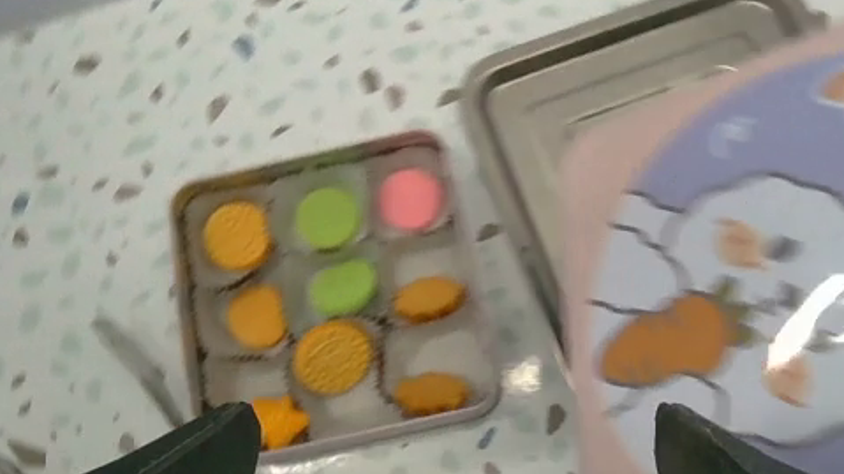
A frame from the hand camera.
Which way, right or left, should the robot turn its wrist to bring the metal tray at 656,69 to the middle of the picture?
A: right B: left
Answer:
A
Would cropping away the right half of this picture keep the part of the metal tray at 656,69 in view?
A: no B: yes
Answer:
A
